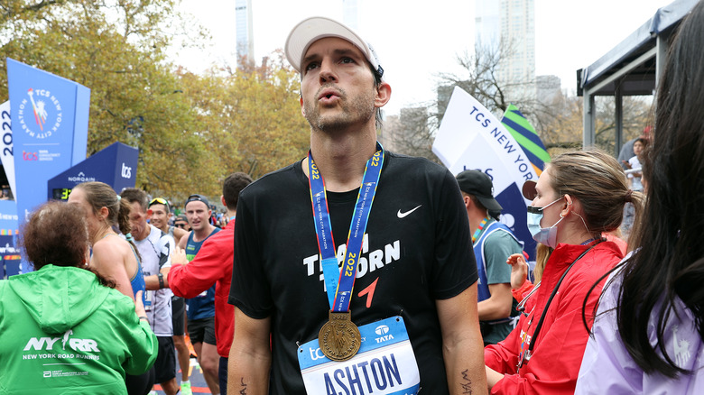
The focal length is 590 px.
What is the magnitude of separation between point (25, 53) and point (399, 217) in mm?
16751

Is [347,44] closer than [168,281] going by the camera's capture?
Yes

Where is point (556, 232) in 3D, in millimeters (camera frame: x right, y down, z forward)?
(923, 157, 2643)

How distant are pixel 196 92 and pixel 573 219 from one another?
107 feet

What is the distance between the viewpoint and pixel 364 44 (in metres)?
2.10

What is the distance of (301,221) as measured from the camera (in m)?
2.01

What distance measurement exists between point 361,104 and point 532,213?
124cm

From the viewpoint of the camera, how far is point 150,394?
684 centimetres

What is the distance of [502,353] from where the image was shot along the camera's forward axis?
2.60m

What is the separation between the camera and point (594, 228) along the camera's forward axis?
253cm

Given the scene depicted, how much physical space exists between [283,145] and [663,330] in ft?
123

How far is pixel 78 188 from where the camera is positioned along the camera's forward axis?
4.31 metres

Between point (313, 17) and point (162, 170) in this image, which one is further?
point (162, 170)

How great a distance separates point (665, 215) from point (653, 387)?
30cm

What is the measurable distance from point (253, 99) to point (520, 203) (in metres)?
35.1

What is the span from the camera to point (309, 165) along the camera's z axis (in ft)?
6.92

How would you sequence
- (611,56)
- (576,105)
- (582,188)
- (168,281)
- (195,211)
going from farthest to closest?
(576,105) > (611,56) > (195,211) > (168,281) > (582,188)

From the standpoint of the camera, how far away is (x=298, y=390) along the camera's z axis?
191 cm

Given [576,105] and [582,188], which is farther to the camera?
[576,105]

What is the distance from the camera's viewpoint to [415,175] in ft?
6.74

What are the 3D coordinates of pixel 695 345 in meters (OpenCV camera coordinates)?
(0.57, 0.25, 0.98)

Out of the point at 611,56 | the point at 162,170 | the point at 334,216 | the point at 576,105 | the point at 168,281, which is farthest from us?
the point at 576,105

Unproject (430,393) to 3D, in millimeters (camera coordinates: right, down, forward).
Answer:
(252, 634, 1892)
